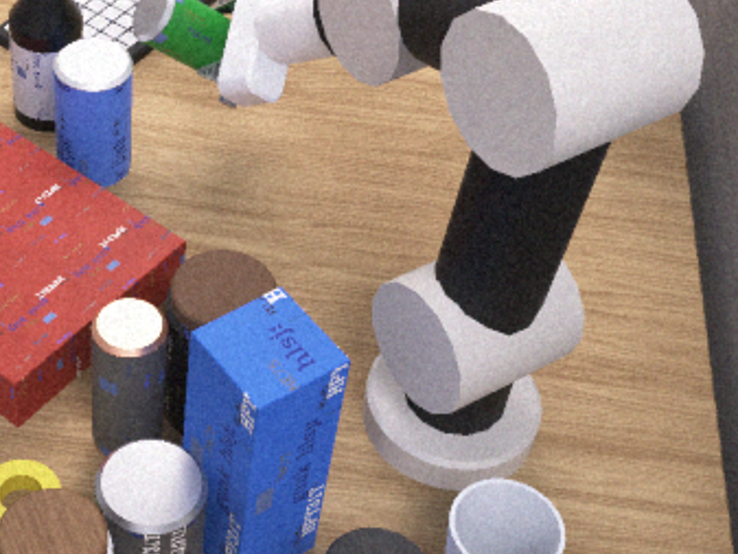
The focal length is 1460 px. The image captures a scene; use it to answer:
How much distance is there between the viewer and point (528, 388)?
44.78 inches

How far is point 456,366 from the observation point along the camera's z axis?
0.997 meters

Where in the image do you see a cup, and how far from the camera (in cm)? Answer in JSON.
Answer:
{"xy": [500, 541], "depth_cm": 103.0}

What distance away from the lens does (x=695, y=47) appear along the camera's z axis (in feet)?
2.812

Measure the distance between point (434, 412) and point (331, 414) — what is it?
13.4 cm

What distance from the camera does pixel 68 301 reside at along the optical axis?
3.632 feet

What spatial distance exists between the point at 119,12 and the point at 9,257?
14.64 inches

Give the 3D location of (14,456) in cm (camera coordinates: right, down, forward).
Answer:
(-26.4, 13.5, 107.0)

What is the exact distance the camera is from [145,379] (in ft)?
3.309

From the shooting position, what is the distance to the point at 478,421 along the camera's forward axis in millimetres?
1091

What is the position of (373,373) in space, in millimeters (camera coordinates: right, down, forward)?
(3, 73, 1127)

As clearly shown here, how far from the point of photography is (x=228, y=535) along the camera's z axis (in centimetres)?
98.4

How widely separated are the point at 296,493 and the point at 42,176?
38.4 cm

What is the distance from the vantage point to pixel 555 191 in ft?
2.961
